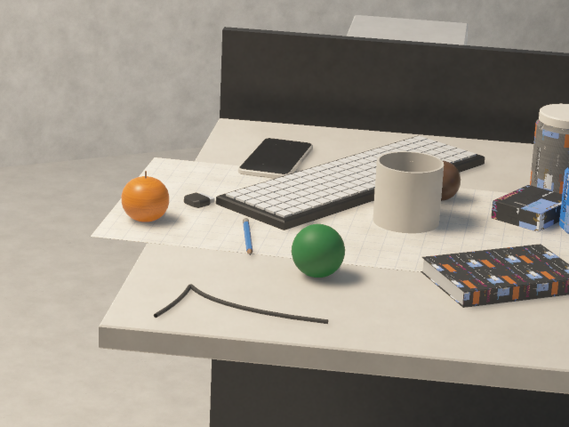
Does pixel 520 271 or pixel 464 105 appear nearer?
pixel 520 271

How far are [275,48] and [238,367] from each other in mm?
570

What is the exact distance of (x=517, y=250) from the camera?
221.0 cm

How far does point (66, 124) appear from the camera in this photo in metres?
4.898

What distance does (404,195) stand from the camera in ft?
7.514

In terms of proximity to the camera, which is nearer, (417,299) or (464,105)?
(417,299)

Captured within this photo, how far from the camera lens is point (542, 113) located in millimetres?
2443

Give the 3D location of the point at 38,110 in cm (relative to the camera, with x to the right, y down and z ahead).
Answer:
(-68.8, -28.8, 484.9)

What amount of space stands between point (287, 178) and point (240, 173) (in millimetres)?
90

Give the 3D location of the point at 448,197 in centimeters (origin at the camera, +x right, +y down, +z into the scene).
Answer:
(22.9, -2.2, 241.9)

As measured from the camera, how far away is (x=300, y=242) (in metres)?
2.122

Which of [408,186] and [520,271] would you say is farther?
[408,186]

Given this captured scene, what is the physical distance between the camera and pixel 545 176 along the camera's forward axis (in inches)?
96.54

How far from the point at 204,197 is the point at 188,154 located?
2.682m

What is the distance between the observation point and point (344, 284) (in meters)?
2.134

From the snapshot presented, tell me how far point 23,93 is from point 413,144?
2.394 meters

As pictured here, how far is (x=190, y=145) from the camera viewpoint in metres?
5.089
